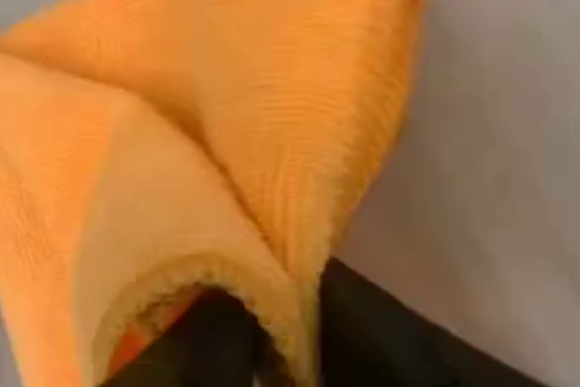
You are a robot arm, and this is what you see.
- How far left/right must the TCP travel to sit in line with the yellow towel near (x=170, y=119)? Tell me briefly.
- Probably 1.1 inches to the left.
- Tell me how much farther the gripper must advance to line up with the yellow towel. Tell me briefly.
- Something like 1.2 inches.
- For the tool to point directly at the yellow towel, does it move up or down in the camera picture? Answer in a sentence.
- Shift up, then it points at the yellow towel.
